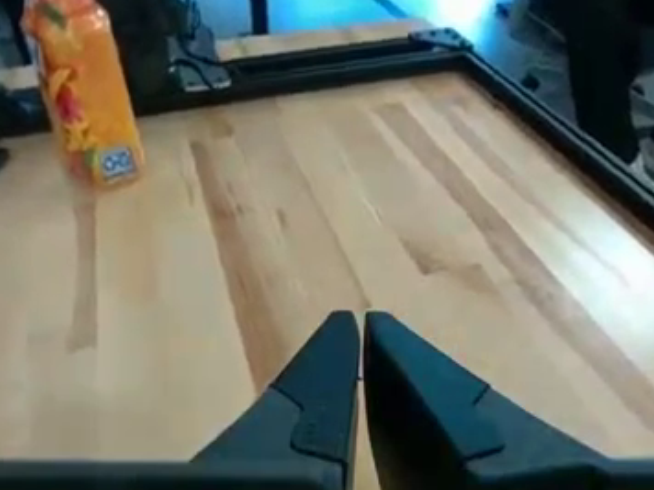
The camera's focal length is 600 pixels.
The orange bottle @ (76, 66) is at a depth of 18.6 inches.
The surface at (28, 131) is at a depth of 24.1 inches.
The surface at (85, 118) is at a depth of 19.6 inches.
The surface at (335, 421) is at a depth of 2.6 inches.
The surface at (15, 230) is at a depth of 19.3 inches.
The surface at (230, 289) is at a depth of 17.2 inches.
